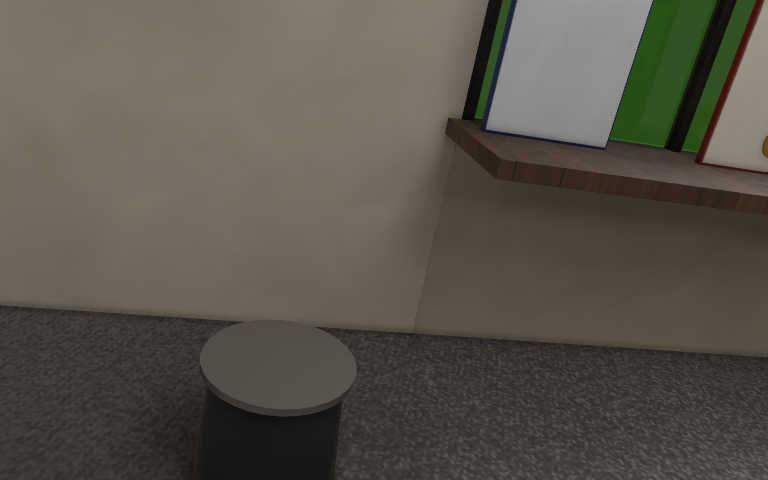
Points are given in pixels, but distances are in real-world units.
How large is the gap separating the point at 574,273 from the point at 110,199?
1.815 meters

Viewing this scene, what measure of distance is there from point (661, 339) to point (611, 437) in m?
0.844

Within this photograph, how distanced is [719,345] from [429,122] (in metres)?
1.805

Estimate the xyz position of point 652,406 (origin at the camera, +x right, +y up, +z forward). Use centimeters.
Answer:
(103.3, -64.1, 233.8)

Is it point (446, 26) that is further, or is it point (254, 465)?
point (446, 26)

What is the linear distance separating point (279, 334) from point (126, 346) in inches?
29.66

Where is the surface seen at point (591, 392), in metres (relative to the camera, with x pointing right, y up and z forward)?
(0.803, -0.590, 2.351)

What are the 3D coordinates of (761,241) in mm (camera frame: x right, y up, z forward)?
(1641, -7, 2643)

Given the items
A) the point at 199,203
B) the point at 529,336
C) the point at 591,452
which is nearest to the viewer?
the point at 591,452

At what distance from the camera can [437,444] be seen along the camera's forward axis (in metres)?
1.907

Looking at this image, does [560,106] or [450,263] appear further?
[450,263]

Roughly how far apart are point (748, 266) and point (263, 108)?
86.12 inches

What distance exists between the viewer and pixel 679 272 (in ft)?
8.637

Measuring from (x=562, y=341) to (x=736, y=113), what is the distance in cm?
113.3

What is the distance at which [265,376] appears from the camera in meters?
1.457

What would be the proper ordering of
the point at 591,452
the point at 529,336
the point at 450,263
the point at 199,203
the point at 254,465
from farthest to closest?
the point at 529,336 > the point at 450,263 > the point at 199,203 > the point at 591,452 > the point at 254,465

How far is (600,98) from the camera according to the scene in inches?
80.68

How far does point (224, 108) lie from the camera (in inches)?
80.02

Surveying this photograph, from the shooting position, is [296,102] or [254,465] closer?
[254,465]

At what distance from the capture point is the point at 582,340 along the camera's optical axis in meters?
2.689

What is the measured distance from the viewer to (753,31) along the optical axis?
2.049 meters

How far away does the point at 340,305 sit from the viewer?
94.77 inches

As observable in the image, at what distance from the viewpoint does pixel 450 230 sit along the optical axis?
2.360 m
